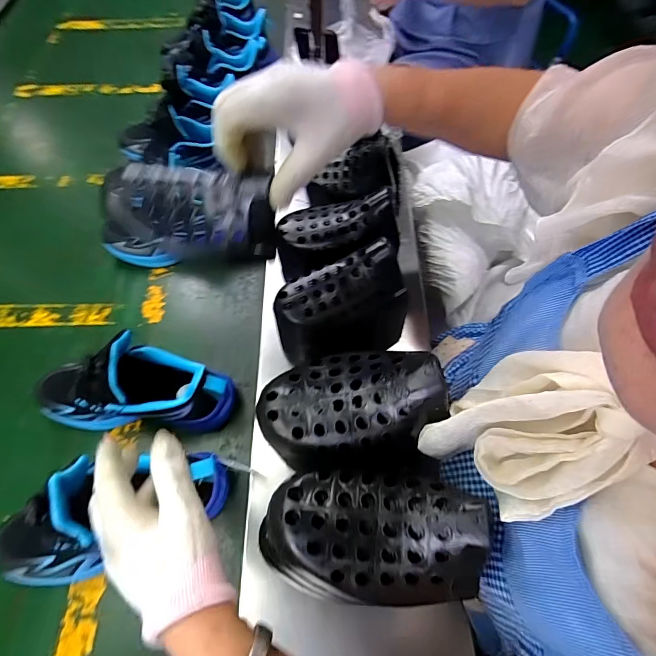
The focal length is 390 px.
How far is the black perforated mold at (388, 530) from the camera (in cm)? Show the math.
Edges: (259, 530), (489, 546)
Real size ≈ 15.3 cm
Size in the image = sqrt((489 - 259)^2 + (546 - 530)^2) = 231 px
Depth = focal length * real size / size in the image = 390 * 15.3 / 231 = 25.8 cm
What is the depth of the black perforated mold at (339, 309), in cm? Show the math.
Edges: (276, 323), (405, 287)
Real size ≈ 16.4 cm
Size in the image = sqrt((405 - 276)^2 + (323 - 287)^2) = 134 px
Depth = focal length * real size / size in the image = 390 * 16.4 / 134 = 47.7 cm
